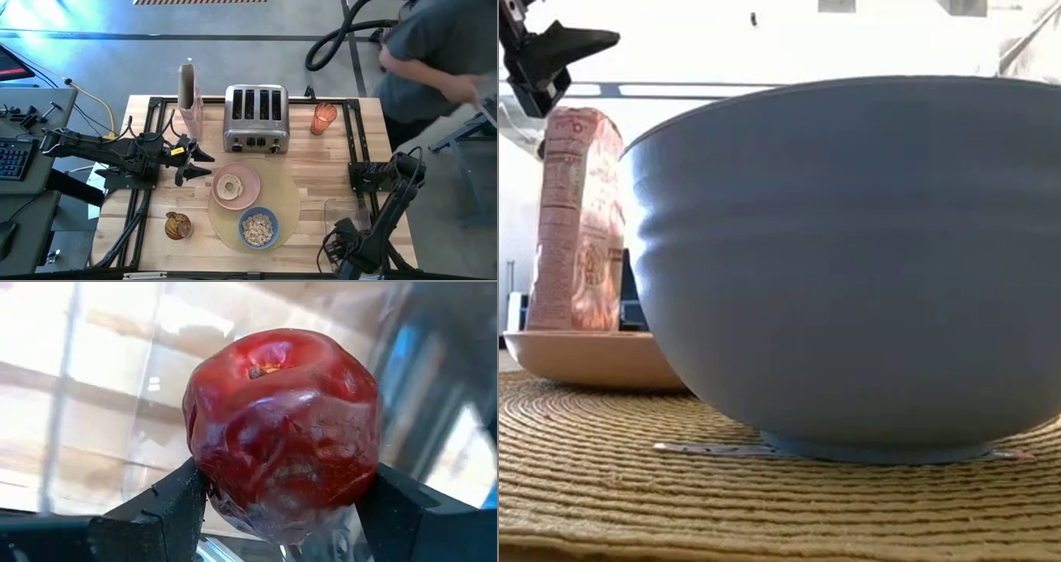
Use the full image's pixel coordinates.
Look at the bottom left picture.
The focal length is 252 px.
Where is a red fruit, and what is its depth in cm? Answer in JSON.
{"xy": [283, 430], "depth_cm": 6.3}
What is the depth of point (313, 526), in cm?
8.1
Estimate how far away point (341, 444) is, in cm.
6.8
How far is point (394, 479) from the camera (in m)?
0.078
